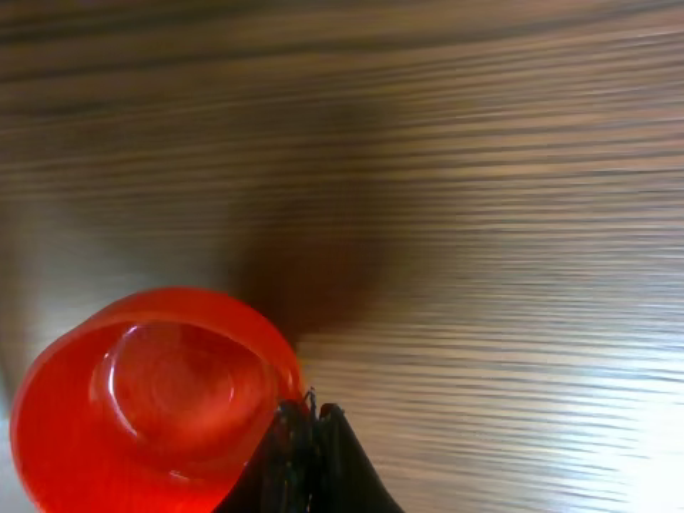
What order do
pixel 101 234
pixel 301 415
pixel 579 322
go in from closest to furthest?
pixel 301 415 → pixel 579 322 → pixel 101 234

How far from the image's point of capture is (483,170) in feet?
0.34

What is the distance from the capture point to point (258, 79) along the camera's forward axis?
109 mm

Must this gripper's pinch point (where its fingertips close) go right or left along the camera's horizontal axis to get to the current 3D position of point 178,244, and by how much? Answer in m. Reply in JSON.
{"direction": "left", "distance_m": 0.039}

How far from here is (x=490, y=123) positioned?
3.96 inches

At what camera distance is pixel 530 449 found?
0.374 ft

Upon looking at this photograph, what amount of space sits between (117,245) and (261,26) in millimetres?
71

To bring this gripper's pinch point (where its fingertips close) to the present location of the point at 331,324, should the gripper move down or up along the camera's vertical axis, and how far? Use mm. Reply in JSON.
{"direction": "up", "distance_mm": 18}

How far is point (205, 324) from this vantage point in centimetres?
9.6

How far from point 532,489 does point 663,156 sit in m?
0.08

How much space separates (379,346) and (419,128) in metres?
0.05

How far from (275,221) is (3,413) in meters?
0.12

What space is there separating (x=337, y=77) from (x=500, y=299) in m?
0.06

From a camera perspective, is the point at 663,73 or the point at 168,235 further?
the point at 168,235

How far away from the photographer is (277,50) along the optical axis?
0.350 ft

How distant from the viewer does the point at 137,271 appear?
0.421ft

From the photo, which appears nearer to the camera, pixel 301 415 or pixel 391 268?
pixel 301 415

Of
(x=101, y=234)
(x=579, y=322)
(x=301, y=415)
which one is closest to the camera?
(x=301, y=415)

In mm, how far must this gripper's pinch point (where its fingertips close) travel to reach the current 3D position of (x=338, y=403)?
29

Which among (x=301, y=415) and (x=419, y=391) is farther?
(x=419, y=391)

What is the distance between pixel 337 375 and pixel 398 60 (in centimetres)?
7.8

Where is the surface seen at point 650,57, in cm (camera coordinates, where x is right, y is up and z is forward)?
(5.9, 3.8, 9.2)

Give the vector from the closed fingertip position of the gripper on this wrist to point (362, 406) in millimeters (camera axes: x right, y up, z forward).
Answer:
(11, -5, 27)

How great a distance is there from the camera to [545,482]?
11.5 cm

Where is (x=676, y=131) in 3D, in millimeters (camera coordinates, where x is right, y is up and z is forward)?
(65, 24, 94)

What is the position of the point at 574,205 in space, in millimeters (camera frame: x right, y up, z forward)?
(49, 11, 101)

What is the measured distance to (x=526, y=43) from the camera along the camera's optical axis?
0.314 feet
